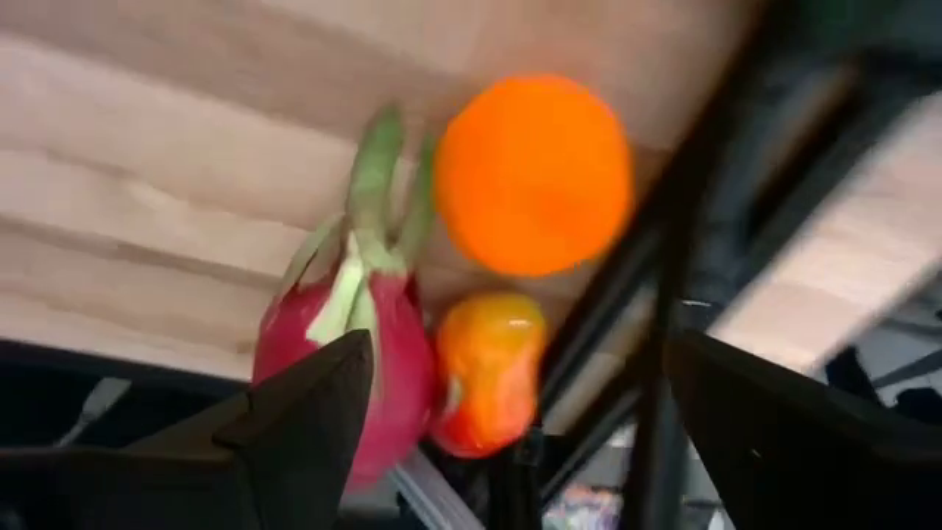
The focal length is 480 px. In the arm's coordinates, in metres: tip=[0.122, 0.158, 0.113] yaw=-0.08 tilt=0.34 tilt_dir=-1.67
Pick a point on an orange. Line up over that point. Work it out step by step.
Orange: at (533, 174)
Going straight down, the gripper lands at: (511, 166)
Error right in the image ≈ 0.008 m
Error up in the image ≈ -0.003 m
Image right, in the arm's axes = (cos(yaw), sin(yaw)) = (cos(-0.08), sin(-0.08)) = (0.997, -0.080)
Image up, in the arm's axes = (-sin(yaw), cos(yaw)) = (0.080, 0.997)
Move = error right * image right + error up * image up = 0.008 * (0.997, -0.080) + (-0.003) * (0.080, 0.997) = (0.008, -0.004) m
Target = tip + move = (0.122, 0.158) + (0.008, -0.004) = (0.130, 0.154) m
Distance to move = sqrt(0.008^2 + (-0.004)^2) = 0.009 m
Lined up before the move (within 0.02 m)? 0.009 < 0.02, so yes
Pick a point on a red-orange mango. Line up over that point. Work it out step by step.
Red-orange mango: at (486, 373)
Going straight down, the gripper lands at: (511, 166)
Error right in the image ≈ -0.008 m
Error up in the image ≈ -0.114 m
Image right, in the arm's axes = (cos(yaw), sin(yaw)) = (cos(-0.08), sin(-0.08)) = (0.997, -0.080)
Image up, in the arm's axes = (-sin(yaw), cos(yaw)) = (0.080, 0.997)
Move = error right * image right + error up * image up = -0.008 * (0.997, -0.080) + (-0.114) * (0.080, 0.997) = (-0.017, -0.113) m
Target = tip + move = (0.122, 0.158) + (-0.017, -0.113) = (0.105, 0.045) m
Distance to move = sqrt((-0.017)^2 + (-0.113)^2) = 0.114 m
Lined up before the move (within 0.02 m)? 0.114 >= 0.02, so no
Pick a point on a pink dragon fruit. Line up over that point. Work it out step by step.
Pink dragon fruit: at (401, 362)
Going straight down, the gripper lands at: (511, 166)
Error right in the image ≈ -0.047 m
Error up in the image ≈ -0.088 m
Image right, in the arm's axes = (cos(yaw), sin(yaw)) = (cos(-0.08), sin(-0.08)) = (0.997, -0.080)
Image up, in the arm's axes = (-sin(yaw), cos(yaw)) = (0.080, 0.997)
Move = error right * image right + error up * image up = -0.047 * (0.997, -0.080) + (-0.088) * (0.080, 0.997) = (-0.054, -0.084) m
Target = tip + move = (0.122, 0.158) + (-0.054, -0.084) = (0.068, 0.074) m
Distance to move = sqrt((-0.054)^2 + (-0.084)^2) = 0.100 m
Lined up before the move (within 0.02 m)? 0.100 >= 0.02, so no
